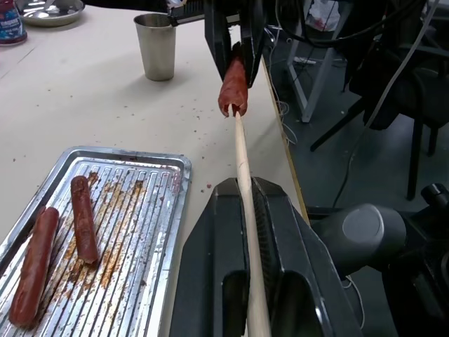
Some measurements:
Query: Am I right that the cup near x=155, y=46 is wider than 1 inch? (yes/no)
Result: yes
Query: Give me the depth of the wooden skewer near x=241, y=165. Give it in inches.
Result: approximately 4.2 inches
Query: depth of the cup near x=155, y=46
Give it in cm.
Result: approximately 40.7 centimeters
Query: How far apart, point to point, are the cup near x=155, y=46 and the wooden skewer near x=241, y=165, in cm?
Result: approximately 36.6 centimeters
